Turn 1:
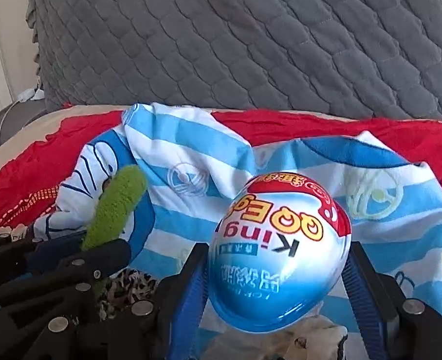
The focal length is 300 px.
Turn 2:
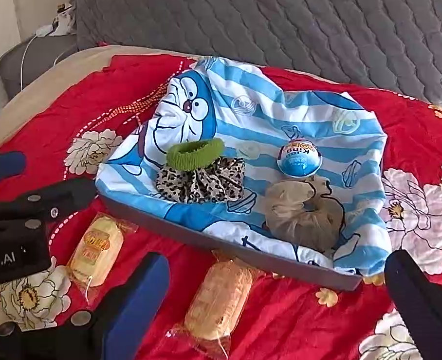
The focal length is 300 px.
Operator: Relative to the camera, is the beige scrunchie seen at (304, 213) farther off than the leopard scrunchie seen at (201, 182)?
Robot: nope
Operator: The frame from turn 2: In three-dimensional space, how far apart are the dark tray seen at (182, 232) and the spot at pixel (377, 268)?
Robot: I get 19.0 cm.
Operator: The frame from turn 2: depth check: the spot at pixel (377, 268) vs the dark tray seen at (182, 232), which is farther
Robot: The dark tray seen at (182, 232) is deeper.
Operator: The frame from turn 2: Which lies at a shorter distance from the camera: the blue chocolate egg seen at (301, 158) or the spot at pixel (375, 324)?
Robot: That would be the spot at pixel (375, 324).
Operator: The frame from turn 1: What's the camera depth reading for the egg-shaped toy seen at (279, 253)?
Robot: About 8.7 cm.
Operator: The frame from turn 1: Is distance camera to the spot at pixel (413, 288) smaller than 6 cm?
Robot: nope
